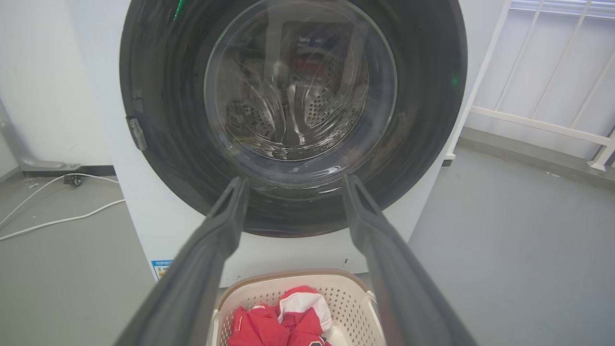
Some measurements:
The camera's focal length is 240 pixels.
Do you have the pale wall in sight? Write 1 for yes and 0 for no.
1

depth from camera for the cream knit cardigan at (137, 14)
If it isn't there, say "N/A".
N/A

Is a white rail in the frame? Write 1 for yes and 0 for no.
1

